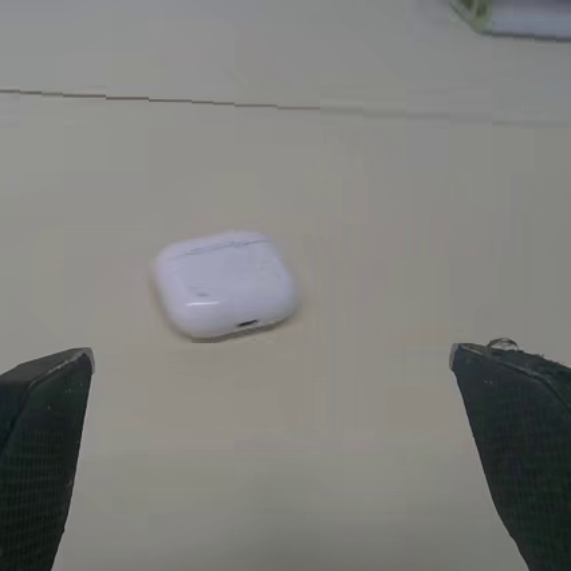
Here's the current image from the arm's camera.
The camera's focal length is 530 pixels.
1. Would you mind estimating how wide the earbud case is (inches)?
2.1 inches
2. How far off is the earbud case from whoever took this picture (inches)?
8.2 inches
